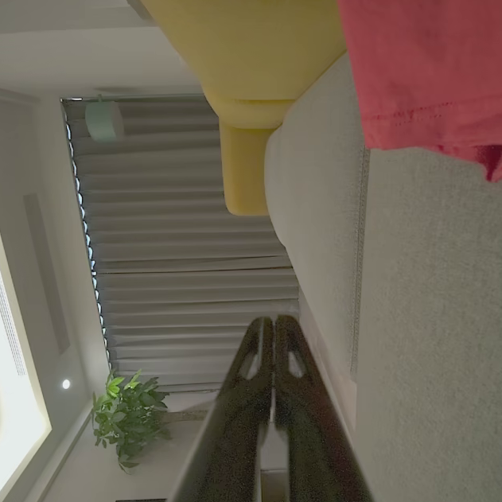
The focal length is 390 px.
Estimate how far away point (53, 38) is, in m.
1.599
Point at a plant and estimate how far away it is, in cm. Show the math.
Pixel: (130, 407)
Edge pixels: (93, 424), (162, 419)
Apparent size = sqrt((162 - 93)^2 + (424 - 419)^2) = 69 px
Physical size: about 57.8 cm
Distance = focal length * physical size / apparent size = 390 * 57.8 / 69 = 326.7 cm
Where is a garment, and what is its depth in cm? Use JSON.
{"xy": [487, 56], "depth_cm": 13.2}
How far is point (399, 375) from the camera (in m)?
0.282
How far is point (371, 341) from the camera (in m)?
0.355
